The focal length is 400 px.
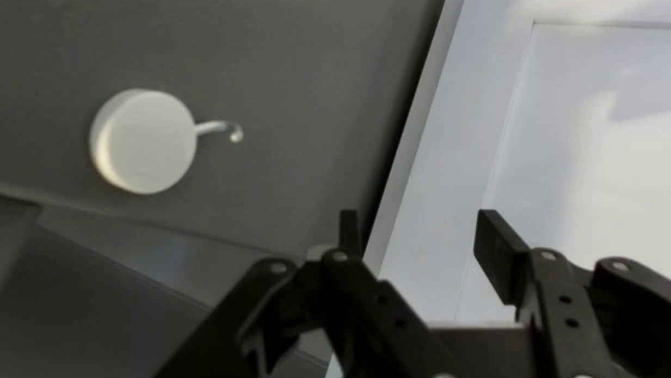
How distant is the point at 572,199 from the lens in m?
0.252

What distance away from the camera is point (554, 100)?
0.904 feet

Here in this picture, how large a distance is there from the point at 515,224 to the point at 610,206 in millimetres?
55

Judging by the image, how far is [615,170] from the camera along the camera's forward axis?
248 millimetres

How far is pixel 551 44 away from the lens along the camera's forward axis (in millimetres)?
289

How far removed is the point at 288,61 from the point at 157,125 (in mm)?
84

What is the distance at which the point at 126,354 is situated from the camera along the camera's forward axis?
0.672 meters

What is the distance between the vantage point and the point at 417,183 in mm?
296

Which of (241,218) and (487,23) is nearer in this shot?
(241,218)

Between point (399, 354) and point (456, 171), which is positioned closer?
point (399, 354)

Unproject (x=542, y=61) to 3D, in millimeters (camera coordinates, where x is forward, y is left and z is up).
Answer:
(287, -150, 92)

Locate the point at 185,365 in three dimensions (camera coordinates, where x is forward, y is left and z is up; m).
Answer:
(0.083, 0.031, -0.036)

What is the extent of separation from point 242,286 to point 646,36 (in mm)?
309

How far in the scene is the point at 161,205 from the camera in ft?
0.483

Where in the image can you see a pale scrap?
(319, 251)

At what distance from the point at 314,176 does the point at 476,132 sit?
13.1 cm

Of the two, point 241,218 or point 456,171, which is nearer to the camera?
point 241,218

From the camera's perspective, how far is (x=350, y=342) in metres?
0.104
